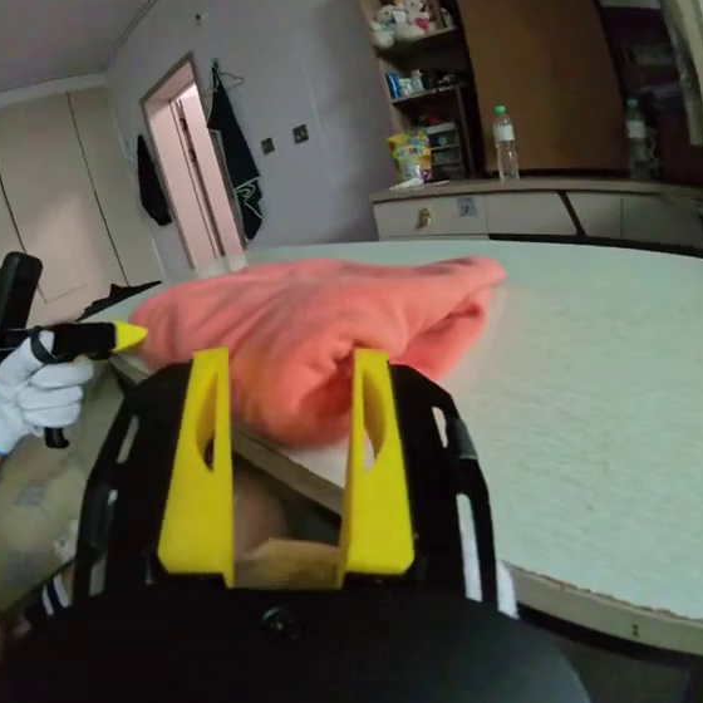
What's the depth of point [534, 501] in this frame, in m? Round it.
~0.14 metres
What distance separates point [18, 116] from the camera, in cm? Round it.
~188 centimetres
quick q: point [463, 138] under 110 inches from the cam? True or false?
True
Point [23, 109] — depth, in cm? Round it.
~190 centimetres
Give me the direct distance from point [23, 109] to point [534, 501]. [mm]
~4292 millimetres
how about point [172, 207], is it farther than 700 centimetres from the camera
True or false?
False
